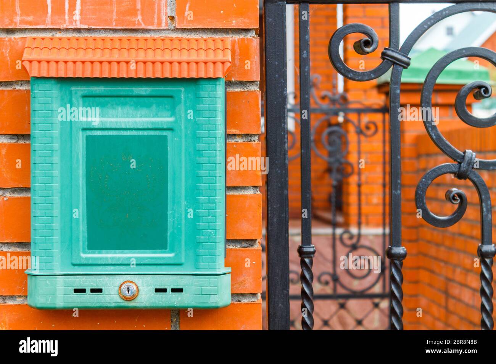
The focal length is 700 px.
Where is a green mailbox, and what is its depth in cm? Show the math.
Position in the image: (127, 172)
Edges: (125, 37), (131, 307)
Size in pixels = √((131 - 125)² + (307 - 37)²) = 270 px
True size ≈ 38.5 cm
Depth = focal length × true size / size in pixels = 700 × 38.5 / 270 = 99.8 cm
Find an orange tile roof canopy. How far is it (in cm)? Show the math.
Position in the image: (128, 56)
Edges: (22, 56), (229, 58)
Size in pixels = √((229 - 22)² + (58 - 56)²) = 207 px
True size ≈ 29.3 cm
Depth = focal length × true size / size in pixels = 700 × 29.3 / 207 = 99.1 cm
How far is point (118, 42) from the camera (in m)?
1.014
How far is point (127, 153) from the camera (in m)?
0.998
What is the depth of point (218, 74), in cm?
98.9
